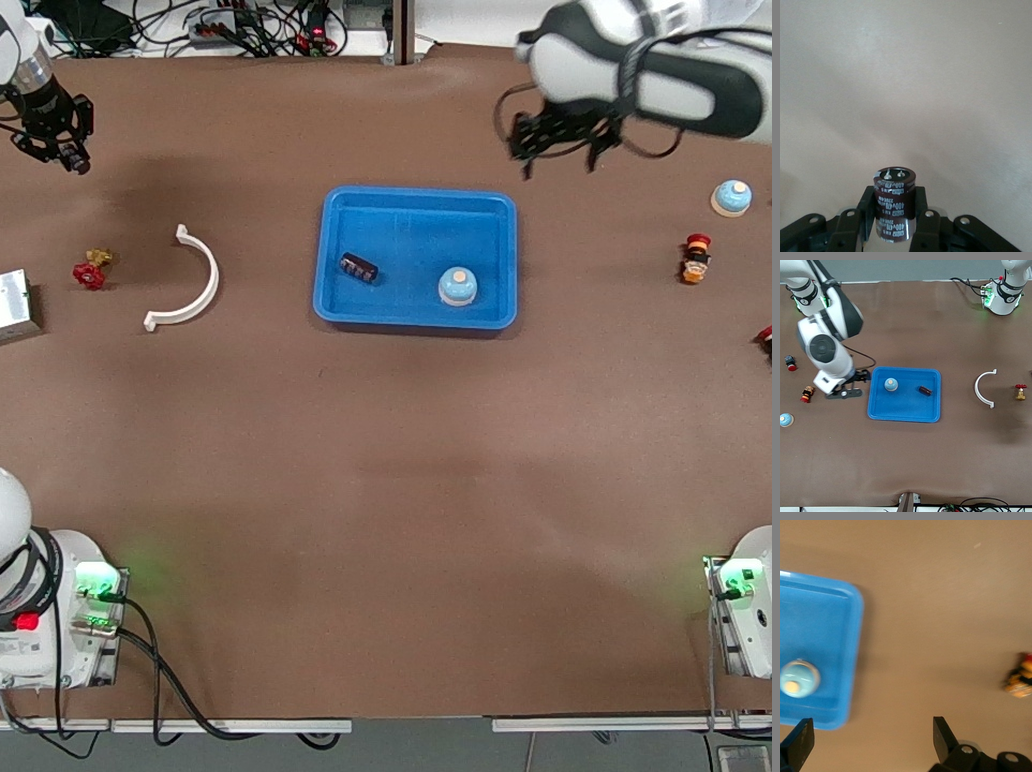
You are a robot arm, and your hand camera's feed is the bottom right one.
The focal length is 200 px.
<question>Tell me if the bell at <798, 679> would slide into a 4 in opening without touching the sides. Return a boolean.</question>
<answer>True</answer>
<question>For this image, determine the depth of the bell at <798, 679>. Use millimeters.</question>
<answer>328 mm.</answer>
